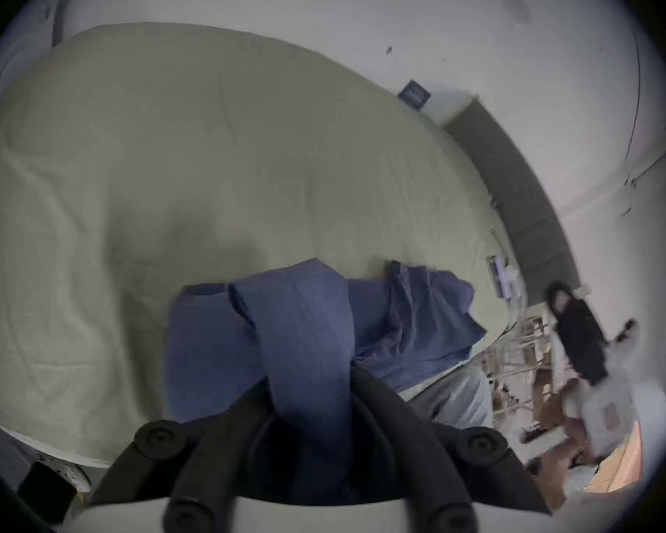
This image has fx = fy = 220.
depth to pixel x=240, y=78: 27 cm
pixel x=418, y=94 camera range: 91 cm
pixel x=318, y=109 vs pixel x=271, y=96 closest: pixel x=271, y=96
